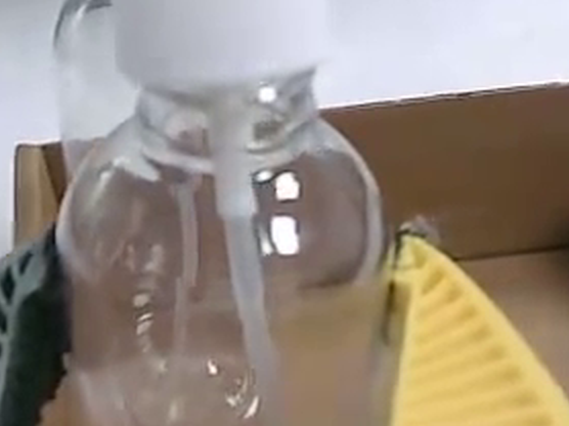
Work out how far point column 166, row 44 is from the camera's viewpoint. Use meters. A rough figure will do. about 0.10 m
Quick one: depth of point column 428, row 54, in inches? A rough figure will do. about 13 in
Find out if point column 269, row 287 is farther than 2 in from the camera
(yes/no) yes
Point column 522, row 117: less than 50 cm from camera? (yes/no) yes
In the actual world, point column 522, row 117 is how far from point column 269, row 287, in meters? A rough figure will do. about 0.12 m
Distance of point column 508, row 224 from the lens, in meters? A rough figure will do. about 0.23 m
